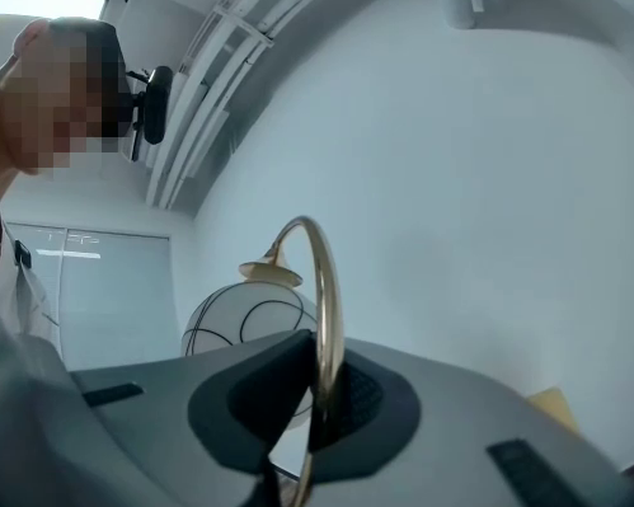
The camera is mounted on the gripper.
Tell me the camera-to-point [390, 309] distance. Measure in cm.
Roughly 64 centimetres from the viewpoint.
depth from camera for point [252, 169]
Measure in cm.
It's about 121 centimetres away.
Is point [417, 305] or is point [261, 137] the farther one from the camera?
The farther one is point [261, 137].
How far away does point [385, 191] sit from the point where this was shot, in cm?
I'd say 65 centimetres.
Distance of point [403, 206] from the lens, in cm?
Somewhere near 61 centimetres.
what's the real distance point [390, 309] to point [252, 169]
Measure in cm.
Somewhere around 120 centimetres.
